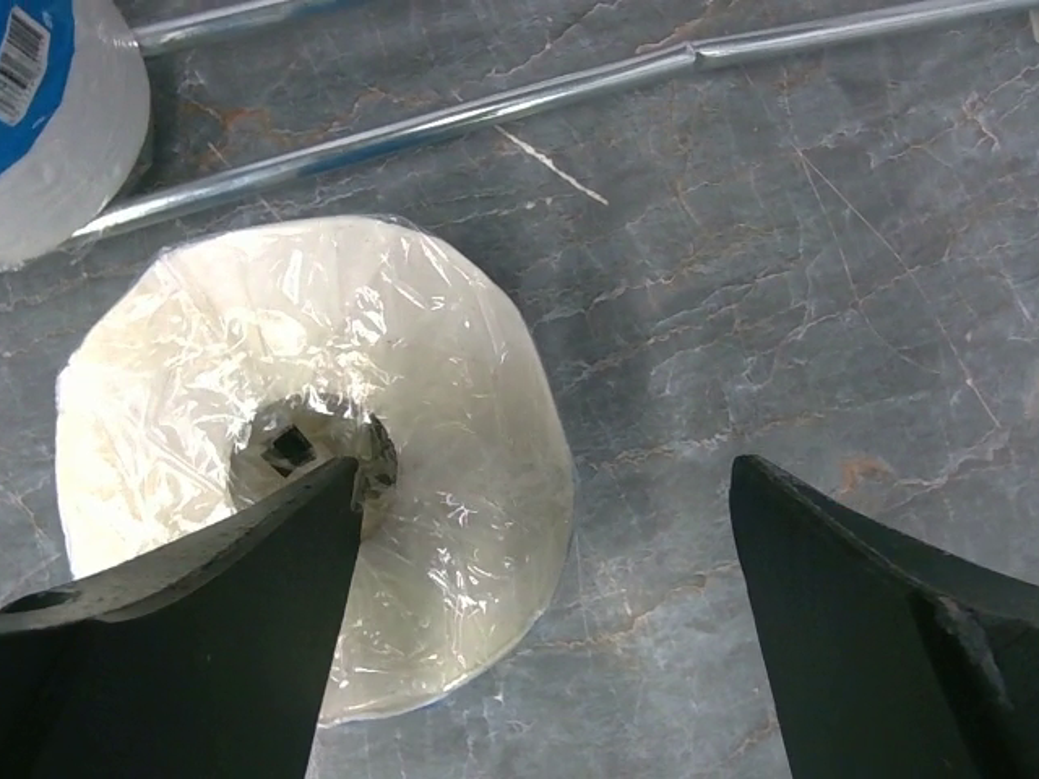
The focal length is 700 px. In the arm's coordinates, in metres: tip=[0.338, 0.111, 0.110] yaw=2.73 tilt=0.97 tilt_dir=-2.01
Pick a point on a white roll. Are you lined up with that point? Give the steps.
White roll: pixel (310, 325)
Going straight down, the gripper lands at: (548, 472)
Error right in the picture ~ -0.050 m
Error up in the picture ~ 0.030 m
Picture right, in the arm's axes = (cos(yaw), sin(yaw)) = (cos(2.73), sin(2.73)) = (-0.916, 0.400)
Picture up, in the arm's axes = (-sin(yaw), cos(yaw)) = (-0.400, -0.916)
Move = error right * picture right + error up * picture up = -0.050 * (-0.916, 0.400) + 0.030 * (-0.400, -0.916) = (0.034, -0.047) m
New position = tip + move = (0.338, 0.111) + (0.034, -0.047) = (0.372, 0.064) m
Length of the move = sqrt(0.034**2 + (-0.047)**2) = 0.058 m
Lined up (within 0.02 m)? 0.058 >= 0.02, so no
